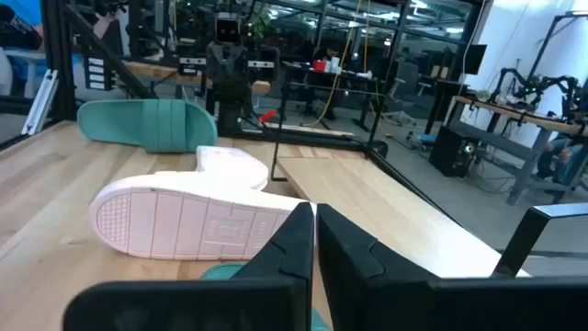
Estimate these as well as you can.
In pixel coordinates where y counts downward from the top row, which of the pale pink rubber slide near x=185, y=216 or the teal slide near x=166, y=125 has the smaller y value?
the teal slide
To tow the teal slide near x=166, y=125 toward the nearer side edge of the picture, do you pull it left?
yes
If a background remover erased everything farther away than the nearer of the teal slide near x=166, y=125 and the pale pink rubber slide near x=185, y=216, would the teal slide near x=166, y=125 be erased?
yes
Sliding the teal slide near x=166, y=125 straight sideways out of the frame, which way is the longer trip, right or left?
right
